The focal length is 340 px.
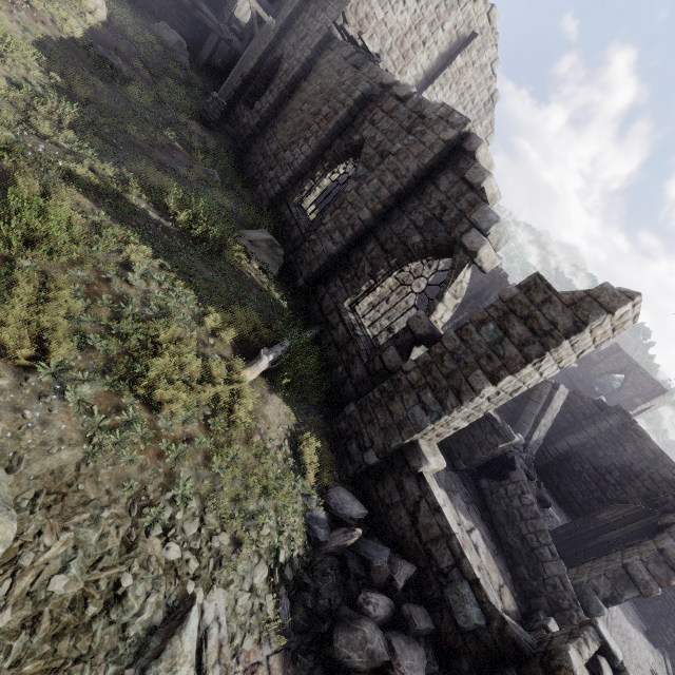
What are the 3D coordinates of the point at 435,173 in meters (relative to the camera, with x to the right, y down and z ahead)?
(2.43, -4.08, 8.41)

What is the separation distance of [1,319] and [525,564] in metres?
12.0

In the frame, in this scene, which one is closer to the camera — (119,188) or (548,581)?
(119,188)

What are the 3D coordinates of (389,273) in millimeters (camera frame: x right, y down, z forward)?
(1349, -1648, 8719)

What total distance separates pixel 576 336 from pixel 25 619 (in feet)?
23.7

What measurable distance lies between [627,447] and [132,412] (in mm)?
24562

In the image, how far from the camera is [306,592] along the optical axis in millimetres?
4805

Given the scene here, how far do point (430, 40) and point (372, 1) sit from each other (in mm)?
3417

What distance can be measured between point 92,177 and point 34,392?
5.03 metres

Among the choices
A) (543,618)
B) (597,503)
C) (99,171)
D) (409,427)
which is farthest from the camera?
(597,503)

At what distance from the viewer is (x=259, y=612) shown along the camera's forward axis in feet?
13.9

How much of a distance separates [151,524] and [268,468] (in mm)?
2028

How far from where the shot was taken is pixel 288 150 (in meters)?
13.4

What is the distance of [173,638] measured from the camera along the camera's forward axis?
128 inches

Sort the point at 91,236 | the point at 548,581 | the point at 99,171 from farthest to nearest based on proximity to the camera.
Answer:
the point at 548,581 > the point at 99,171 > the point at 91,236

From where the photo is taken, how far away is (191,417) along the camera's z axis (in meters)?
4.75

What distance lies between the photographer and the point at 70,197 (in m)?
5.40

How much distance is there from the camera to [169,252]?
6.42 metres

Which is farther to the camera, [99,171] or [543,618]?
[543,618]

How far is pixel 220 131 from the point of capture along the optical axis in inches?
591

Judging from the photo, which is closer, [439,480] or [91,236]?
[91,236]

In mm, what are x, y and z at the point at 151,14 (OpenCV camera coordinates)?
(-9316, -16178, 16891)

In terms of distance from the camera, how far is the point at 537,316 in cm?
575
